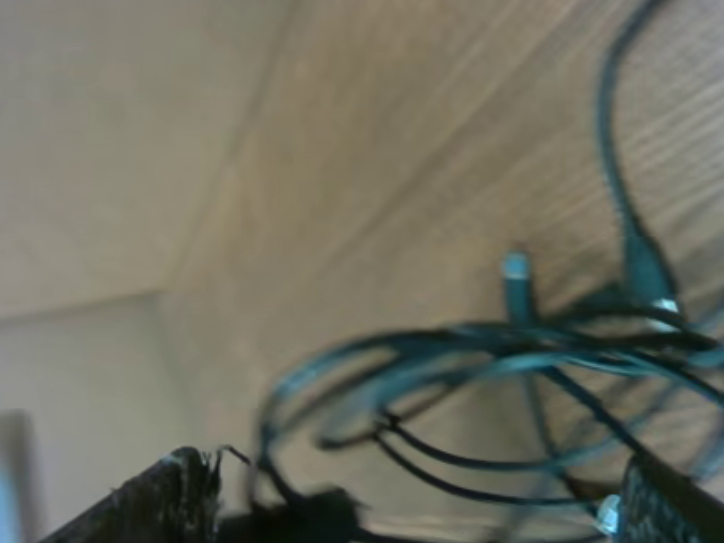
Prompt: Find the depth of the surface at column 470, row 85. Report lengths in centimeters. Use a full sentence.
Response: The camera sees the surface at column 470, row 85 at a depth of 29.2 cm.

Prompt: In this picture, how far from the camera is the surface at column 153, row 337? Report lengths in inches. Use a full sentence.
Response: From where the picture was taken, the surface at column 153, row 337 is about 40.4 in away.

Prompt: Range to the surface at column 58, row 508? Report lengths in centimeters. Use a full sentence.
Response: The surface at column 58, row 508 is at a depth of 91.8 cm.

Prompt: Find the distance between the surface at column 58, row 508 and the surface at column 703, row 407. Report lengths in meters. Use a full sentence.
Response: A string stretched from the surface at column 58, row 508 to the surface at column 703, row 407 would measure 0.960 m.

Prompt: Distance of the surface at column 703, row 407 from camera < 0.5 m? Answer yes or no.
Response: Yes.

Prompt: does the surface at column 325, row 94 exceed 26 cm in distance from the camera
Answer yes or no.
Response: Yes.

